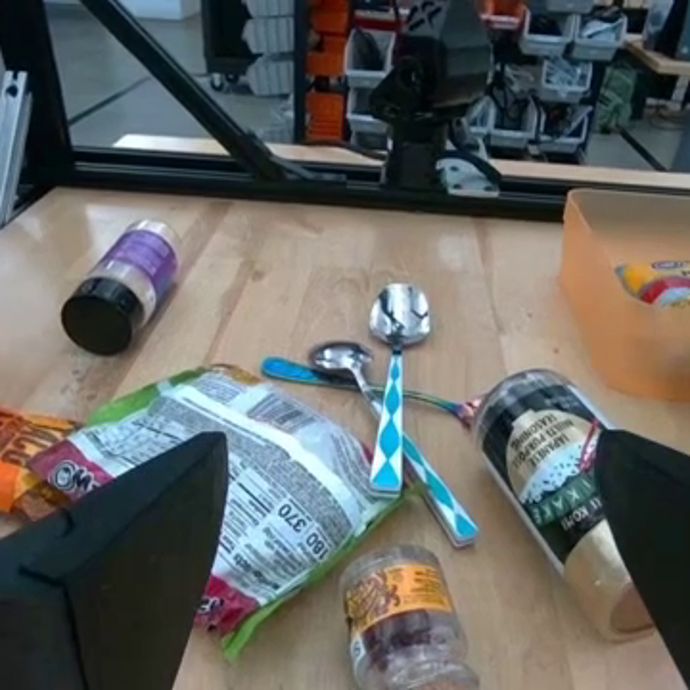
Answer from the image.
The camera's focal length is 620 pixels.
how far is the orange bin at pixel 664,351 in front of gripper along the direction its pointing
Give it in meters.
0.239 m.
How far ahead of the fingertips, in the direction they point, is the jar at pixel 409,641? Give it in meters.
0.063 m.
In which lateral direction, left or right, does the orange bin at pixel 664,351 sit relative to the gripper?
Right.
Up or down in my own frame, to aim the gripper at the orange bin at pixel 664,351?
Down.
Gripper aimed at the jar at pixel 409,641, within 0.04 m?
No.
